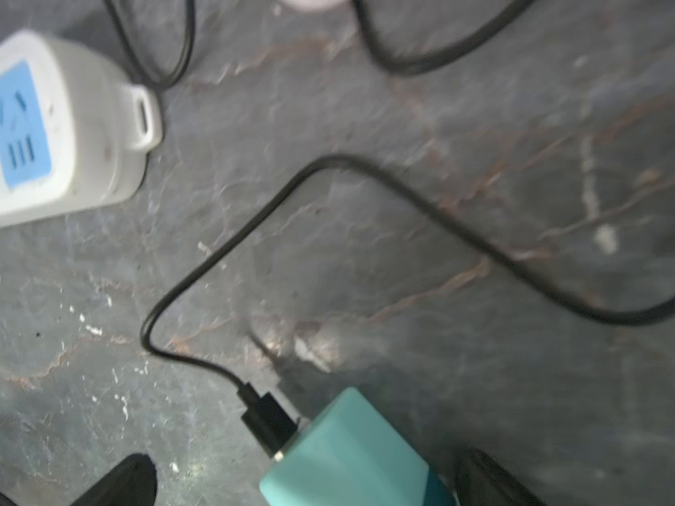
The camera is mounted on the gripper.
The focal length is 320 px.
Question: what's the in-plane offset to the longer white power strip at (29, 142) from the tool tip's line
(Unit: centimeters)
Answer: 9.7 centimeters left, 8.0 centimeters up.

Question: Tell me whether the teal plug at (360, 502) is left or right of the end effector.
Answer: Right.

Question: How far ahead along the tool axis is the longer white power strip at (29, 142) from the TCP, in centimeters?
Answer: 5.8 centimeters.

